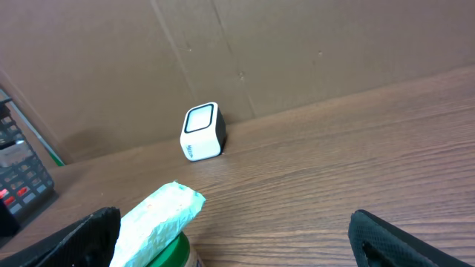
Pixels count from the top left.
Prompt: From the wrist camera view, is the jar on the gripper's left side?
A: Yes
B: No
Response: A

Prompt: What's the remaining forward stroke to the jar?
A: 0.126m
B: 0.090m
Response: B

Prompt: Camera frame question: should the TCP go up or down to point at the jar?
A: down
B: up
Response: A

